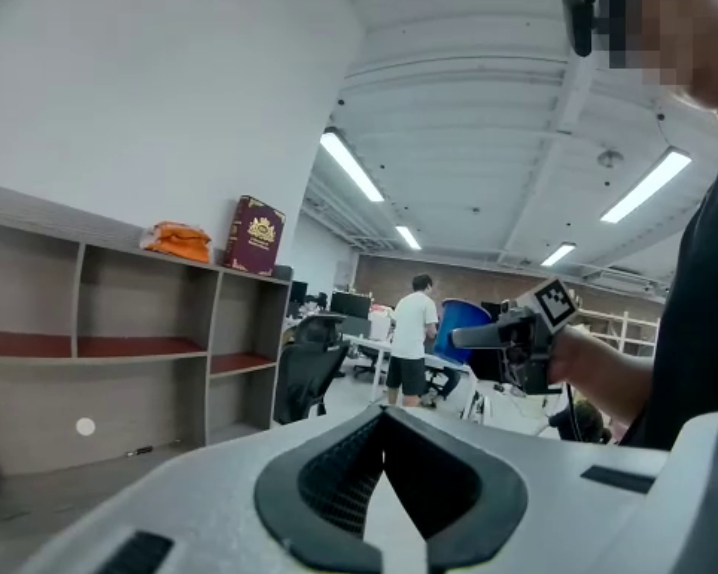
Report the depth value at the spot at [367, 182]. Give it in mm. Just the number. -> 2229
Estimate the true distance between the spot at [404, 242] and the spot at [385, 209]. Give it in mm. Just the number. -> 1017
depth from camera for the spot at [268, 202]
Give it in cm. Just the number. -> 76.0
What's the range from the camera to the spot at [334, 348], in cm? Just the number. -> 113.1
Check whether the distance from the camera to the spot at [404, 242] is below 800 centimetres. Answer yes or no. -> yes
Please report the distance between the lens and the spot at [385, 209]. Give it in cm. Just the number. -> 348.5
